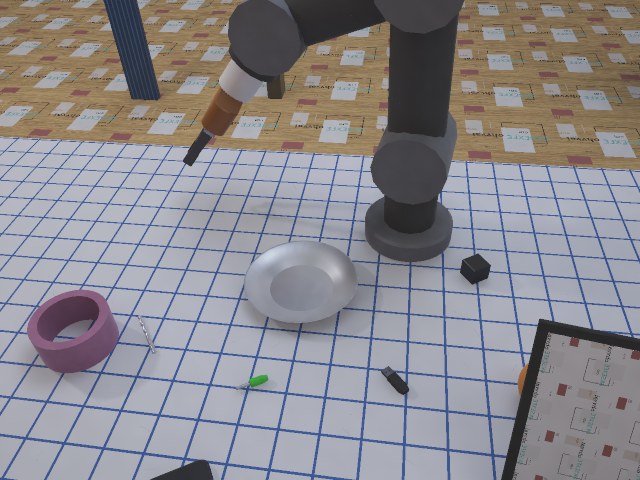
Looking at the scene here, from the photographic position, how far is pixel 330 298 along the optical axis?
2.518 ft

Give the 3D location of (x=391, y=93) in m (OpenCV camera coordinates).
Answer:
(0.091, -0.186, 0.697)

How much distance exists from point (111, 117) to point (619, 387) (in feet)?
7.761

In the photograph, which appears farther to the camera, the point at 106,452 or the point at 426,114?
the point at 426,114

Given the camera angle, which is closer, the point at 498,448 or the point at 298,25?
the point at 498,448

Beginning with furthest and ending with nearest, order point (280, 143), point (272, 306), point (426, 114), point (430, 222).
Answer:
point (280, 143), point (430, 222), point (272, 306), point (426, 114)

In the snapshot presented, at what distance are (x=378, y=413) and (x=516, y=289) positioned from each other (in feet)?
0.928

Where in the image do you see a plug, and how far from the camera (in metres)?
[395,380], 0.660 metres

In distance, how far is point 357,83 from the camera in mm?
2594

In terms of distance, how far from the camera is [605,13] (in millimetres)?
3152

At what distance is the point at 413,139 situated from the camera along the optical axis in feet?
2.290

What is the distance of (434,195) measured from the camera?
2.426 feet

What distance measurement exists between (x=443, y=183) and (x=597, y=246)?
0.295 meters

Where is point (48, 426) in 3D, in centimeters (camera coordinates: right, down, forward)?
(-31.5, 21.7, 63.9)

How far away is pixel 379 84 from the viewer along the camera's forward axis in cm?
257.9

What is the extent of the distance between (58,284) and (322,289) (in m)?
0.391

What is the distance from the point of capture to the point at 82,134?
7.620 feet

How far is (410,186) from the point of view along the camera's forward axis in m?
0.742

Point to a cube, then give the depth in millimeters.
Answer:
(475, 268), 769 millimeters
